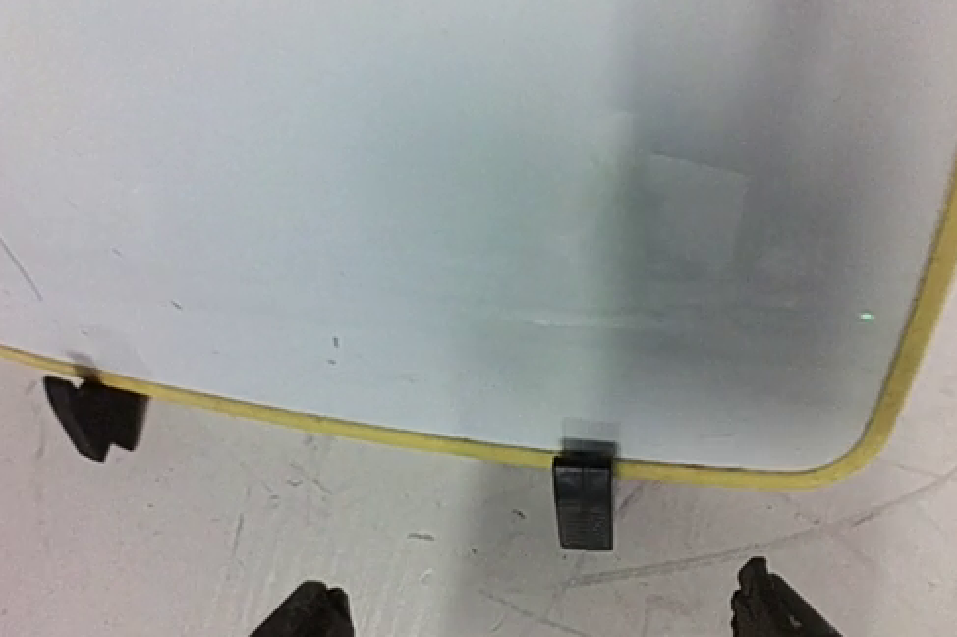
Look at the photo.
Does the gripper lie to the left of the yellow strip at column 946, row 256?
A: Yes
B: No
=> A: Yes
For a robot that picked up the whiteboard at column 507, row 126, which way would it carry it to reach the yellow strip at column 946, row 256, left or right in the frame?
A: right
B: left
=> A: right
vertically in the picture, does the yellow strip at column 946, row 256 go down or up to reach the whiteboard at column 507, row 126?
A: up
B: down
=> A: up
